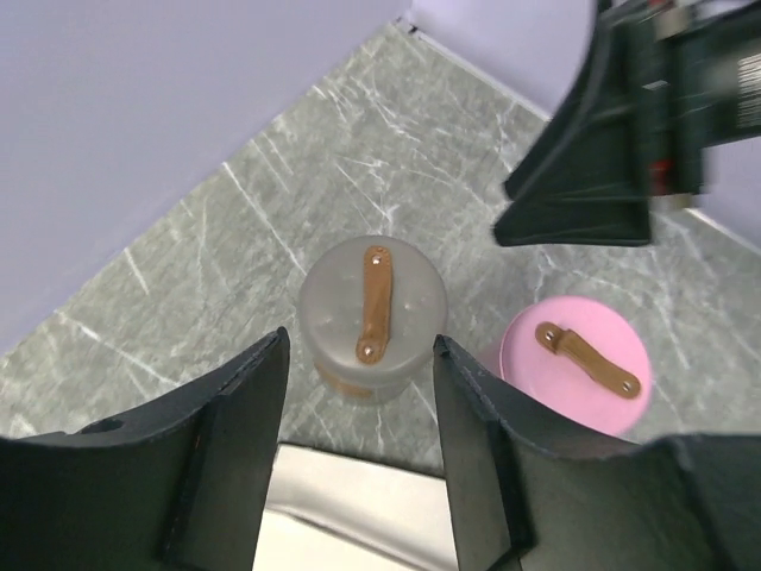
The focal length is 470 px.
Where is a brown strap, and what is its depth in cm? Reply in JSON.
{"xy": [564, 342], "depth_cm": 31.9}
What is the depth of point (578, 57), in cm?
58.4
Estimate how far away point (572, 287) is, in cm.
53.1
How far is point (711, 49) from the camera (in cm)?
18.2
